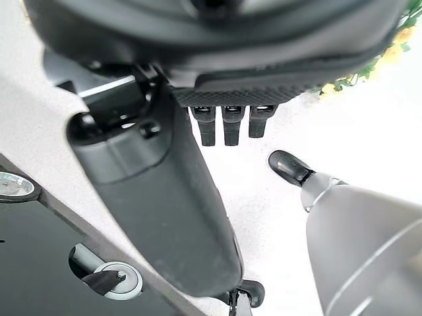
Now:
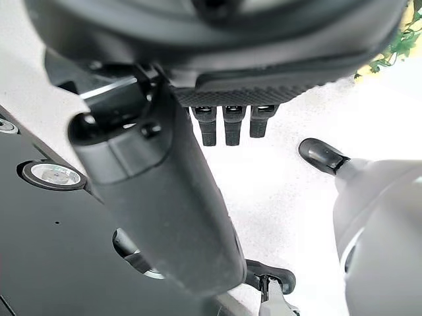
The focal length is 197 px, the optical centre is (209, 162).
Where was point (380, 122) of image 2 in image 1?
[341, 138]
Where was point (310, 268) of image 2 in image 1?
[278, 278]
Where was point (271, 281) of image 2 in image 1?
[240, 295]
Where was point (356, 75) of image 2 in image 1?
[321, 92]
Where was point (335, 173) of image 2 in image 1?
[301, 185]
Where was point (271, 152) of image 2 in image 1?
[242, 163]
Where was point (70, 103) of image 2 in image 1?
[26, 103]
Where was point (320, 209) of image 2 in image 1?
[287, 219]
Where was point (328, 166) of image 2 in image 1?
[295, 178]
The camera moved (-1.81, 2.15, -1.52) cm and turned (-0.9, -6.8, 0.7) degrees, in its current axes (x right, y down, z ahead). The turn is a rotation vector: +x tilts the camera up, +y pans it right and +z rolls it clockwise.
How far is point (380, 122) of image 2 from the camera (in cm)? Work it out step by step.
Same point in image 1: (341, 138)
Lens distortion: small
Corrected for the turn = (341, 138) rotated by (0.9, 6.8, -0.7) degrees = (378, 131)
Shift in y = 131 − 122 = 9 px, too small to triangulate
Depth ≈ 48.8 cm
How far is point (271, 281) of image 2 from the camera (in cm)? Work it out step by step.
Same point in image 1: (240, 295)
Lens distortion: small
Corrected for the turn = (240, 295) rotated by (0.9, 6.8, -0.7) degrees = (266, 293)
Shift in y = 293 − 281 = 12 px
Pixels from centre = 293 − 162 = 131 px
Depth = (focal length × move down − pixels from centre × move ahead) ÷ shift = (197 × 2.15 − 131 × (-1.52)) ÷ 12 = (423.55 − (-199.12)) ÷ 12 = 622.67 ÷ 12 = 51.9 cm
